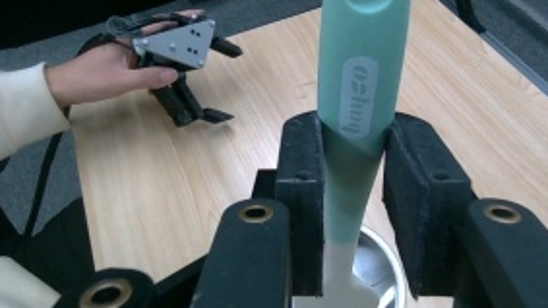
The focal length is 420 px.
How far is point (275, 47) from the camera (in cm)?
64.8
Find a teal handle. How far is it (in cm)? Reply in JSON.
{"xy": [365, 18], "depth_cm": 8.2}
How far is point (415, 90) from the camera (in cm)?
59.1
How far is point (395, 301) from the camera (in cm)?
40.9
